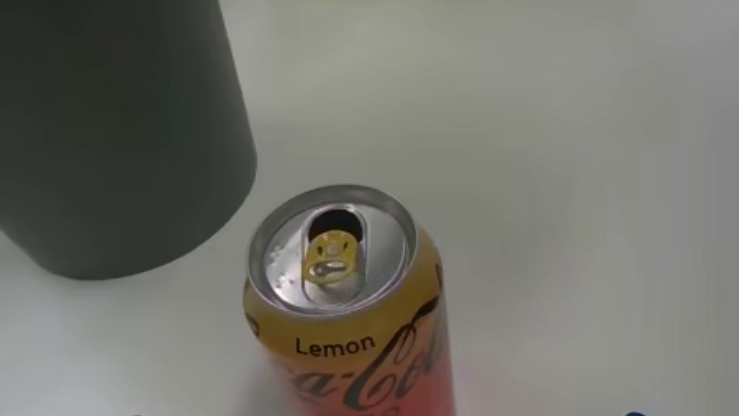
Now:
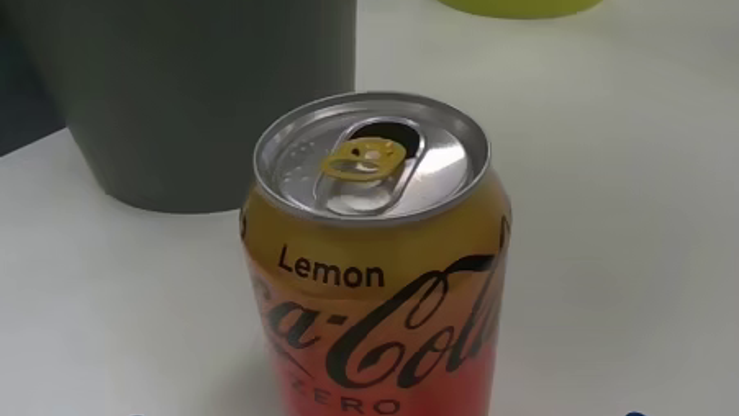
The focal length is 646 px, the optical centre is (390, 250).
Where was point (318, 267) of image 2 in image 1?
[327, 347]
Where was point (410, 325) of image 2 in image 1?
[397, 361]
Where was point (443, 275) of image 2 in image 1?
[411, 325]
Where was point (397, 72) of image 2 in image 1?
[271, 75]
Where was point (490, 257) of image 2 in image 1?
[437, 298]
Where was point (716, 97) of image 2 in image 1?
[550, 33]
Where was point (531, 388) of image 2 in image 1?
[473, 341]
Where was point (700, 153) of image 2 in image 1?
[549, 93]
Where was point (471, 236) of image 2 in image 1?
[422, 291]
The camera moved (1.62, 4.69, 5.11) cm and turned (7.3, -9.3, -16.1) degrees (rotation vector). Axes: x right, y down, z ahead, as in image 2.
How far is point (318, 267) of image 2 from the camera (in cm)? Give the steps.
Match in image 1: (327, 347)
Lens distortion: small
Without the rotation = (327, 347) rotated by (-7.3, 9.3, 16.1) degrees = (394, 424)
Disparity in y = 424 - 267 = 157 px
Pixels from centre = 424 - 250 = 174 px
Depth = (focal length * move down - pixels from centre * move ahead) / disparity = (646 * 4.69 - 174 * 5.11) / 157 = (3029.74 - 889.14) / 157 = 2140.6 / 157 = 13.6 cm
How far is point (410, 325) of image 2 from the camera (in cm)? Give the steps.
Match in image 1: (397, 361)
Lens distortion: small
Without the rotation = (397, 361) rotated by (-7.3, 9.3, 16.1) degrees = (459, 461)
Disparity in y = 461 - 325 = 136 px
Pixels from centre = 461 - 250 = 211 px
Depth = (focal length * move down - pixels from centre * move ahead) / disparity = (646 * 4.69 - 211 * 5.11) / 136 = (3029.74 - 1078.21) / 136 = 1951.53 / 136 = 14.3 cm
